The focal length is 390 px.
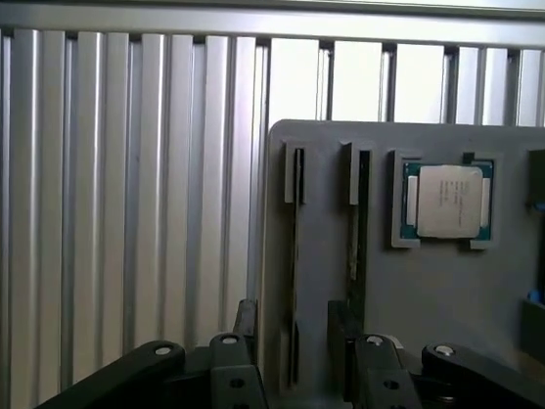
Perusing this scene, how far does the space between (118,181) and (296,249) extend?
12.0cm

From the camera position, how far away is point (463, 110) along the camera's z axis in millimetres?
245

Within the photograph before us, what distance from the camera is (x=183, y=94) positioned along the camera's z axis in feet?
0.790

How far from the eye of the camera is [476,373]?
0.293 ft

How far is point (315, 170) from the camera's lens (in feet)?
0.775

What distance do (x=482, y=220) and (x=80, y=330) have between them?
0.256 m

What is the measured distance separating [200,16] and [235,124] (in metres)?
0.072

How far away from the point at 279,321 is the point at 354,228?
7.5 cm

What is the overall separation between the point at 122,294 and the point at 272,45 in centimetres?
18.4

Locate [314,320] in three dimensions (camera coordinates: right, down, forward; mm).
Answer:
(26, 72, 240)

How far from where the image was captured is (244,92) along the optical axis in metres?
0.241

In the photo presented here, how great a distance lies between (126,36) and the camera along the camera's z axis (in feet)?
0.777

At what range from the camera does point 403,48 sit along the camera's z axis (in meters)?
0.243

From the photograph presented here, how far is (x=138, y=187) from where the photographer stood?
0.243 meters

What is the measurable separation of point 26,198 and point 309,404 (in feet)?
0.726

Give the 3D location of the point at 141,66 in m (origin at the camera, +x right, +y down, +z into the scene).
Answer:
(-0.083, -0.088, 0.240)

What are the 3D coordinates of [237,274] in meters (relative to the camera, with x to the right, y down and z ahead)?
(-0.023, 0.044, 0.246)

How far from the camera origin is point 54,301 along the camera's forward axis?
0.242 m
